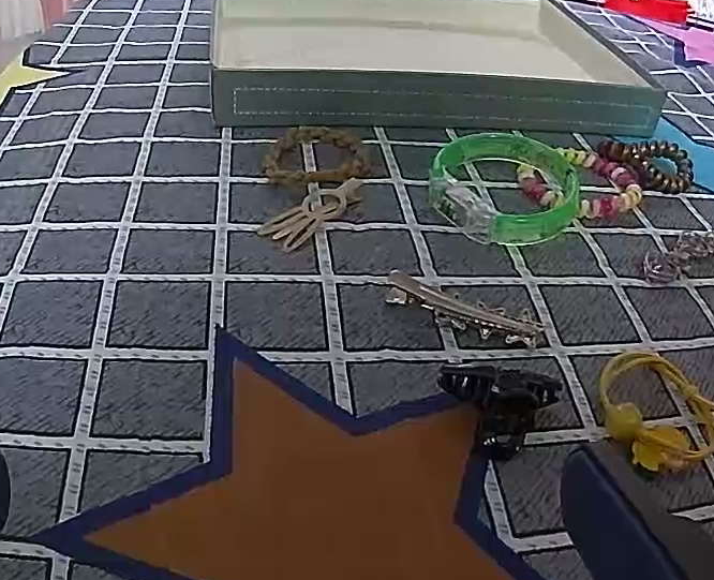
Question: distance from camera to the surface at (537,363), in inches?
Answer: About 9 in from the camera.

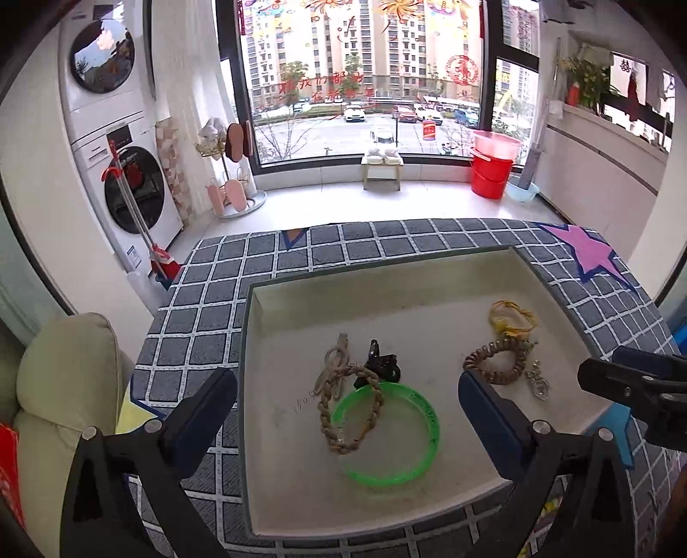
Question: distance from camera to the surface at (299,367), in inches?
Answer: About 8 in from the camera.

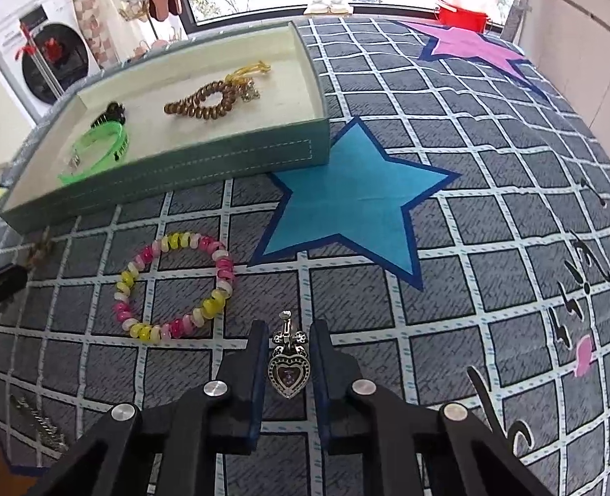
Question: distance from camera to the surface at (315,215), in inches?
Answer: About 7 in from the camera.

